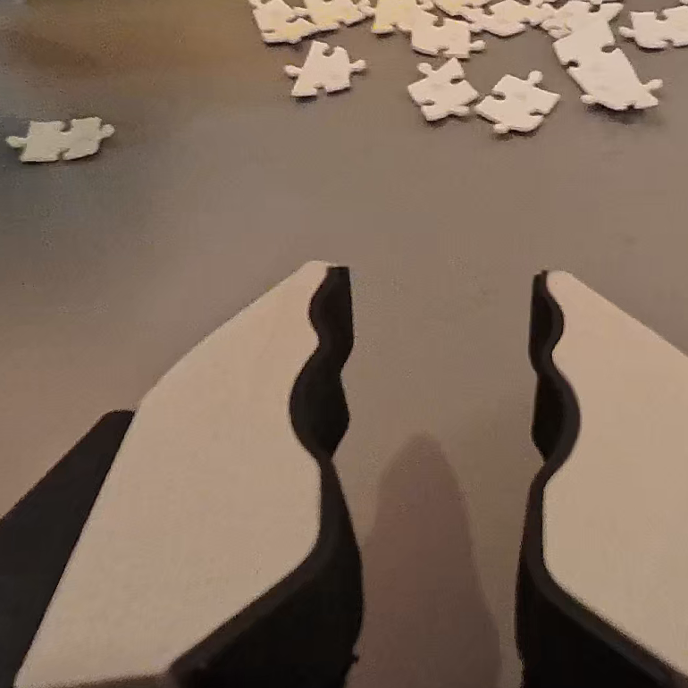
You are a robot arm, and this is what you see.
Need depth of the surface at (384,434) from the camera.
About 21.0 centimeters.
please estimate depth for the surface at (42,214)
About 29.5 centimeters.
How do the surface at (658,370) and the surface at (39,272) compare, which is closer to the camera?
The surface at (658,370).
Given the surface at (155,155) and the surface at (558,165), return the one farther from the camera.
The surface at (155,155).
